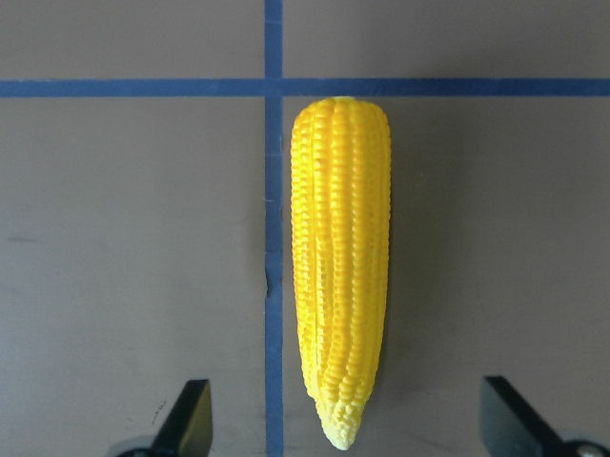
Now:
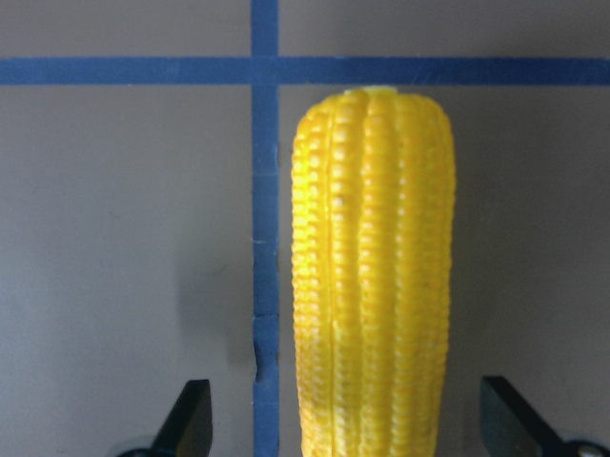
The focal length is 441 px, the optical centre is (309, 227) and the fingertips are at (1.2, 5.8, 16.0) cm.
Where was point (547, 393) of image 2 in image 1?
[467, 305]
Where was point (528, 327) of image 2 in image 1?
[451, 257]
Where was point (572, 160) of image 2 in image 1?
[475, 145]
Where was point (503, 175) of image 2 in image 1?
[430, 155]
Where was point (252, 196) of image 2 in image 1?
[264, 170]
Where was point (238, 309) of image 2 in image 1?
[255, 247]
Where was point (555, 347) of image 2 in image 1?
[471, 272]
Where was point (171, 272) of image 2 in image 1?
[210, 222]
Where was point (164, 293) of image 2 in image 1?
[205, 236]
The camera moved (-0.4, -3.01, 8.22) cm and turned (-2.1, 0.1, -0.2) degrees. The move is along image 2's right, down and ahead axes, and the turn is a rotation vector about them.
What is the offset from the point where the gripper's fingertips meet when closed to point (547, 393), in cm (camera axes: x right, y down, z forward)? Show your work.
In image 1: (467, 305)
Lens distortion: small
Corrected for the turn = (467, 305) rotated by (2.1, -0.1, 0.2) degrees = (465, 289)
Parallax in y = 289 - 393 = -104 px
Pixels from centre = 289 - 227 = 62 px
Depth = (focal length * move down - pixels from centre * move ahead) / parallax = (441 * (-3.01) - 62 * 8.22) / (-104) = (-1327.41 - 509.64) / (-104) = -1837.05 / (-104) = 17.7 cm
Right of the camera = (x - centre x) * depth / focal length = (547 - 309) * 17.7 / 441 = 9.6 cm
Down from the camera = (y - centre y) * depth / focal length = (393 - 227) * 17.7 / 441 = 6.7 cm
From the fingertips = (right, down, depth) - fingertips = (9.6, 6.7, 17.7) - (1.2, 5.8, 16.0) = (8.4, 0.9, 1.7) cm
Is that point where the fingertips would close? no
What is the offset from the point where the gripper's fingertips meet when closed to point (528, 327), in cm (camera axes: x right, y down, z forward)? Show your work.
In image 1: (451, 257)
Lens distortion: small
Corrected for the turn = (451, 257) rotated by (2.1, -0.1, 0.2) degrees = (450, 241)
Parallax in y = 241 - 327 = -86 px
Pixels from centre = 241 - 227 = 14 px
Depth = (focal length * move down - pixels from centre * move ahead) / parallax = (441 * (-3.01) - 14 * 8.22) / (-86) = (-1327.41 - 115.08) / (-86) = -1442.49 / (-86) = 16.8 cm
Right of the camera = (x - centre x) * depth / focal length = (528 - 309) * 16.8 / 441 = 8.3 cm
Down from the camera = (y - centre y) * depth / focal length = (327 - 227) * 16.8 / 441 = 3.8 cm
From the fingertips = (right, down, depth) - fingertips = (8.3, 3.8, 16.8) - (1.2, 5.8, 16.0) = (7.1, -2.0, 0.8) cm
Is that point where the fingertips would close? no
